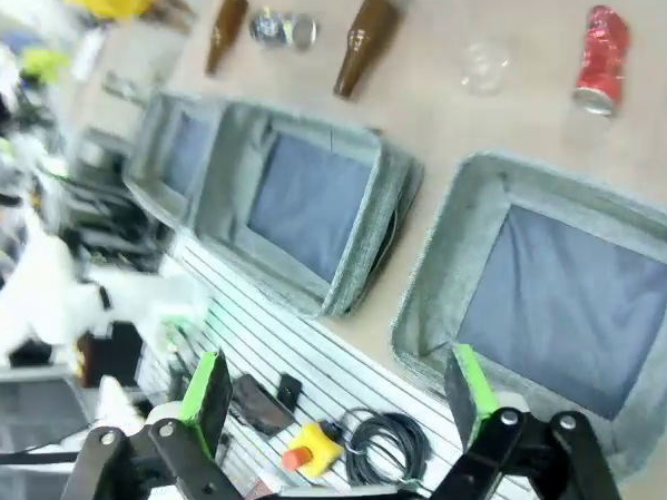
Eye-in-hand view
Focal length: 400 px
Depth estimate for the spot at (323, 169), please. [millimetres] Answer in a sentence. From the viewpoint of this photo, the spot at (323, 169) is 559 millimetres away.
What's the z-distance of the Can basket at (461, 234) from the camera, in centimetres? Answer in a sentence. The Can basket at (461, 234) lies at roughly 42.1 centimetres from the camera.
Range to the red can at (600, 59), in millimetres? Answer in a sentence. The depth of the red can at (600, 59) is 322 millimetres.
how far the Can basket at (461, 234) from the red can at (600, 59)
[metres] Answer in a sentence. distance from the Can basket at (461, 234) to the red can at (600, 59) is roughly 0.249 metres
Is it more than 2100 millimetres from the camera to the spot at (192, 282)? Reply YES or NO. NO
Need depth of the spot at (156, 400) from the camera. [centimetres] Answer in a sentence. From the viewpoint of this photo, the spot at (156, 400) is 99.3 centimetres away.
